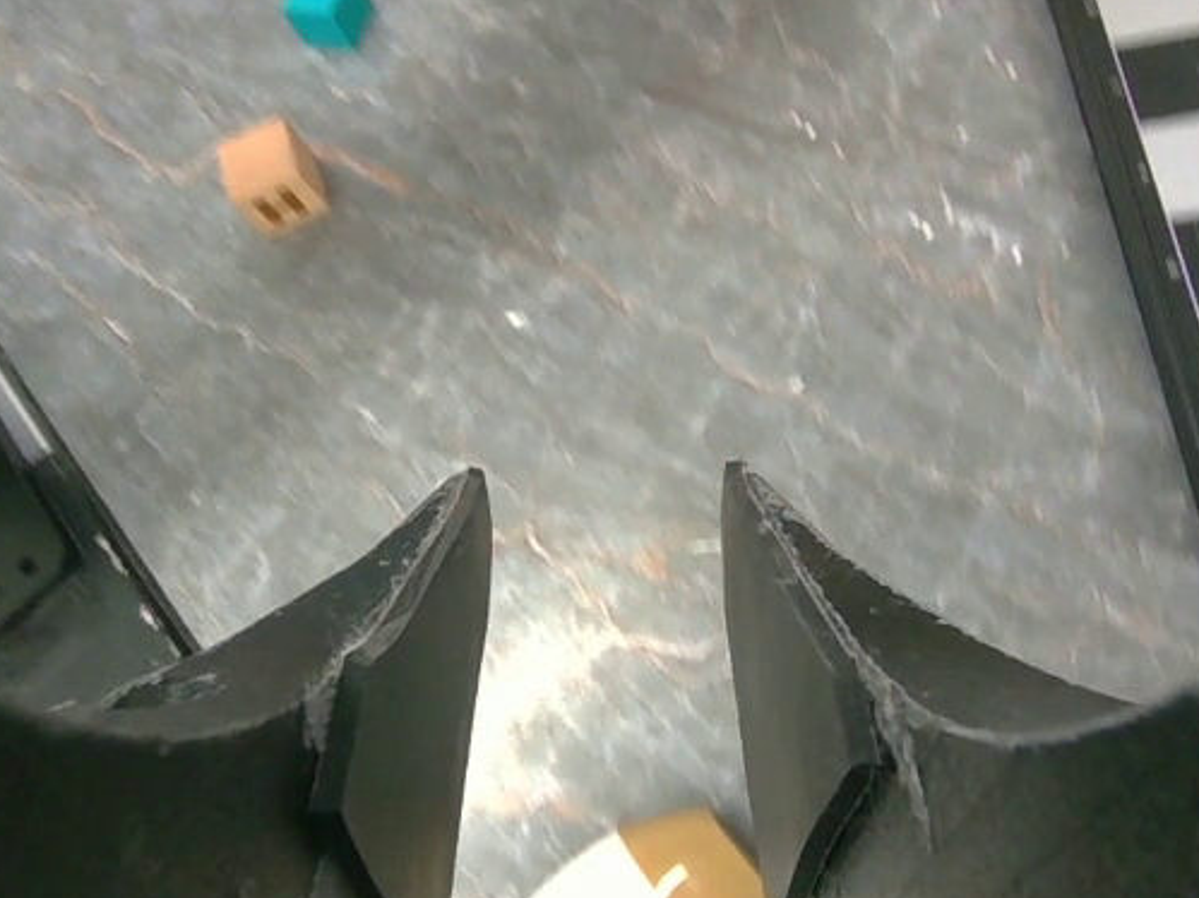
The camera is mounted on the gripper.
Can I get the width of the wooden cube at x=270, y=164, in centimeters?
3.5 cm

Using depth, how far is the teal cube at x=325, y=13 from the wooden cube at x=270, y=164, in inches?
3.1 in

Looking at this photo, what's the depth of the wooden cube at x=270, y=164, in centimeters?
40.0 cm

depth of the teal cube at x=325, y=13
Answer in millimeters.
432 mm

